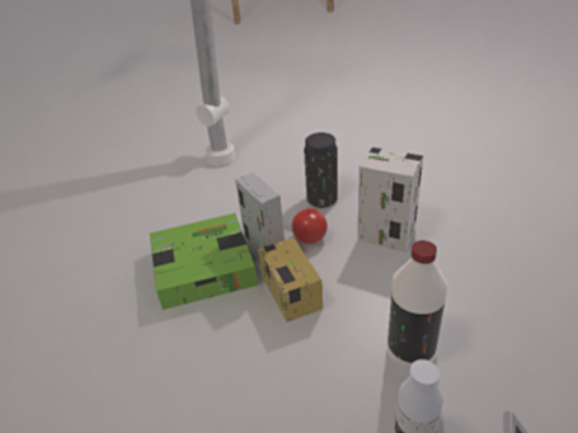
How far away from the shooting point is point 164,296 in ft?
2.72

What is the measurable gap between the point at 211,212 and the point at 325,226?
26.2cm

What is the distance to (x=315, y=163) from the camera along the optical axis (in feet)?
3.16

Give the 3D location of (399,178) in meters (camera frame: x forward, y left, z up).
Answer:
(0.831, -0.179, 0.062)

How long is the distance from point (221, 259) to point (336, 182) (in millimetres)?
292

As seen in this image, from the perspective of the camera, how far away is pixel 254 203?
0.82 metres

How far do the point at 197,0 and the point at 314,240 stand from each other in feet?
1.68

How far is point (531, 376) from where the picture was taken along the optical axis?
28.17 inches

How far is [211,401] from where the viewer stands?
0.71 metres

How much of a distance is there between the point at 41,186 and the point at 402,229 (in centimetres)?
85.5

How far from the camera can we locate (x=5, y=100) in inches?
63.11

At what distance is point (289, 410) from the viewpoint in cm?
69.2

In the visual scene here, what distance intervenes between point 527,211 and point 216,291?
0.61 meters

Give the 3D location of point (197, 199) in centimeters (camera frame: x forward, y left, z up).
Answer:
(108.9, 20.1, 3.6)

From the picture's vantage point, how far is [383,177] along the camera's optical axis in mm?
843

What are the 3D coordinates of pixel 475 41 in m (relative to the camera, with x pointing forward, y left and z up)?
(1.667, -0.602, 0.568)

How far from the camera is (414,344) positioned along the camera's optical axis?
27.43 inches
